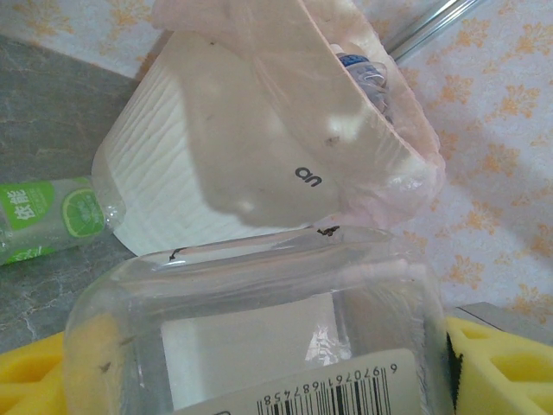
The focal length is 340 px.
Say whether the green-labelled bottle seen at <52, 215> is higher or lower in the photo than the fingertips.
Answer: In the photo, the green-labelled bottle seen at <52, 215> appears higher than the fingertips.
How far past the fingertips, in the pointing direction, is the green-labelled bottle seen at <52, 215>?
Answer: 17.5 cm or so.
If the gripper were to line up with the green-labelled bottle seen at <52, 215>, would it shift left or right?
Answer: Left.
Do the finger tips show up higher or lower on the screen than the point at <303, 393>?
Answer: In the frame, the finger tips appear higher than the point at <303, 393>.
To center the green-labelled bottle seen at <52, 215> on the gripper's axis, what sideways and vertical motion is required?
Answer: Move the gripper 18.5 cm to the left and 5.4 cm down.
